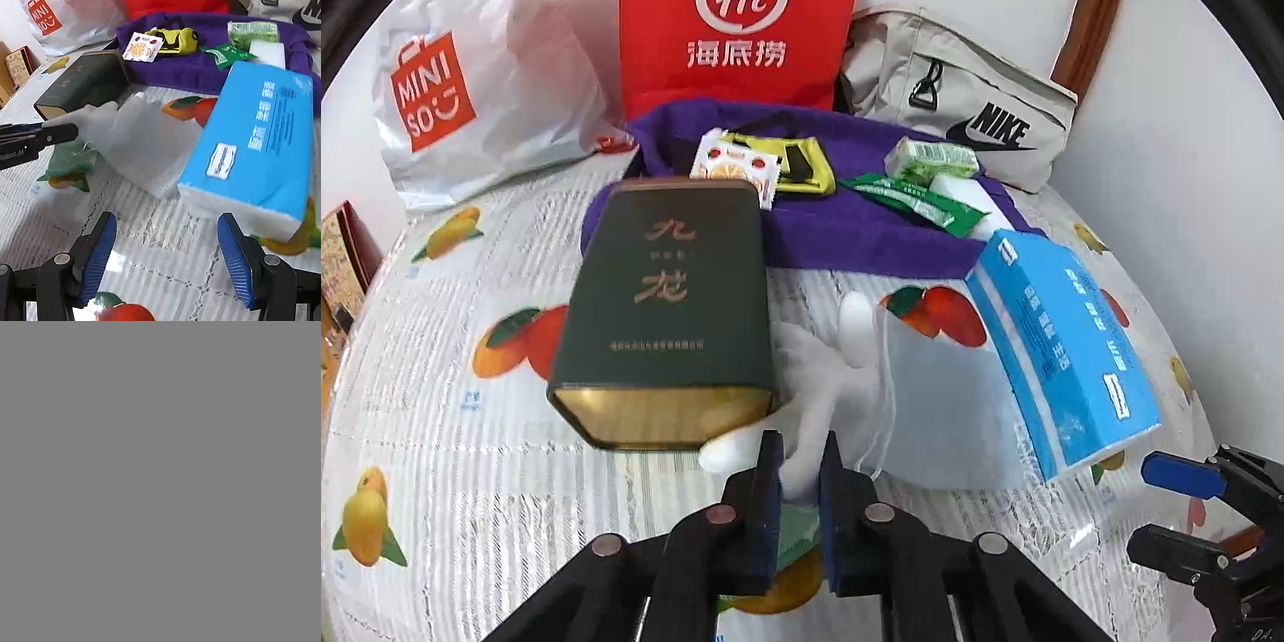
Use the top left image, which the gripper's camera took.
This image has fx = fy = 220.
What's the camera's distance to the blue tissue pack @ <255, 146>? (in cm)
14 cm.

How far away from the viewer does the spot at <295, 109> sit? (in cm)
15 cm.

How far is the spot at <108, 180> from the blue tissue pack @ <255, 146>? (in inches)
6 in.

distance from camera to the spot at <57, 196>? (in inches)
9 in.

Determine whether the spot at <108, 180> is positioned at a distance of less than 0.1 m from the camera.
Nope.

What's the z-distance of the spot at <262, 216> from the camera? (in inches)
5 in.

